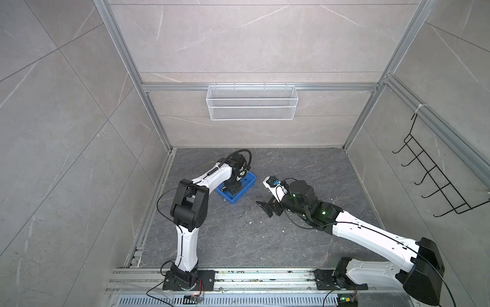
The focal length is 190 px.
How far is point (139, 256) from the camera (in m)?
0.818
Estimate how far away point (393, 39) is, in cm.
80.1
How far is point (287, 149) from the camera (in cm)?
122.6
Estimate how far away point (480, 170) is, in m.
0.529
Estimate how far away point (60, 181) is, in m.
0.556
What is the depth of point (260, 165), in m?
1.143
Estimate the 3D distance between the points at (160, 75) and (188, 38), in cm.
23.8
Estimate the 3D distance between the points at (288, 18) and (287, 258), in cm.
98.2
